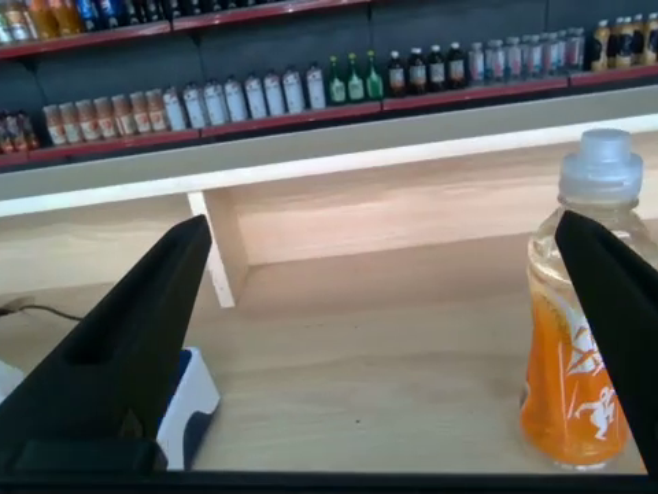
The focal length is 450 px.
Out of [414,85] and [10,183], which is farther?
[414,85]

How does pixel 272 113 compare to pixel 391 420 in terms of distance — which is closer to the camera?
pixel 391 420

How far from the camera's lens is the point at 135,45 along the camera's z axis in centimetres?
197.0

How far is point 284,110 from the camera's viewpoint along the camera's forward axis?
1.935 m

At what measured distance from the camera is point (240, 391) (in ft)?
1.347

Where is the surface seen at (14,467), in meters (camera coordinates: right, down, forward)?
(-0.042, 0.029, 0.063)

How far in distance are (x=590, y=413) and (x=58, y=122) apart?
2175 mm

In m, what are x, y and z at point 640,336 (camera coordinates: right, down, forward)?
(0.062, 0.018, 0.085)

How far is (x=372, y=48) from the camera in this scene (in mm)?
1925

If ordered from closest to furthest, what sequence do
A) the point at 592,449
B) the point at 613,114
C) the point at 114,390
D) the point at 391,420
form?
the point at 114,390 < the point at 592,449 < the point at 391,420 < the point at 613,114

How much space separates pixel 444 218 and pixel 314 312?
0.662 ft

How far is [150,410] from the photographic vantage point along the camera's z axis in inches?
3.48

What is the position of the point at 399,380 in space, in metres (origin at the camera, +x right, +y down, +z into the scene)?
(0.062, 0.116, 0.387)

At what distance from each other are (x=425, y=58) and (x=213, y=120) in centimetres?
92.0

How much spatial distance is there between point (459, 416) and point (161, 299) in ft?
1.019

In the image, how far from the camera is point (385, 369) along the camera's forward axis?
401mm

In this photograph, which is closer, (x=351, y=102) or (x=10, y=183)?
(x=10, y=183)

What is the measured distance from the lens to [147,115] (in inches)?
75.55

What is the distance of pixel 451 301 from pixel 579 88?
173.2 centimetres

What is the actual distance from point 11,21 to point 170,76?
1.878ft

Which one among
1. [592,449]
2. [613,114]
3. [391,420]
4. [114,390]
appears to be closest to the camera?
[114,390]

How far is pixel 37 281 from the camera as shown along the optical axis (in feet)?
2.155

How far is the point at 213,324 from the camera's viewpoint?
505 millimetres
